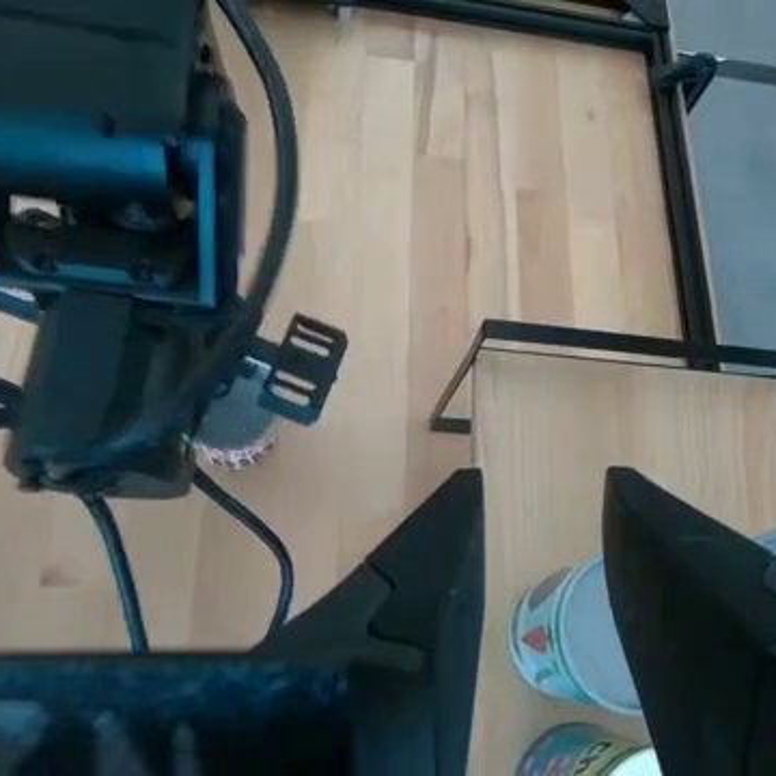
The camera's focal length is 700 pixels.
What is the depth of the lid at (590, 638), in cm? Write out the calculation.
Real size ≈ 5.3 cm
Edges: (573, 574), (608, 707)
Apparent size = √((608 − 573)² + (707 − 574)²) = 138 px
Distance = focal length × real size / apparent size = 700 × 5.3 / 138 = 26.9 cm
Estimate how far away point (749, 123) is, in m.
1.947
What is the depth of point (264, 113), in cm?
60.6
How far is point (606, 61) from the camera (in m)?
0.715
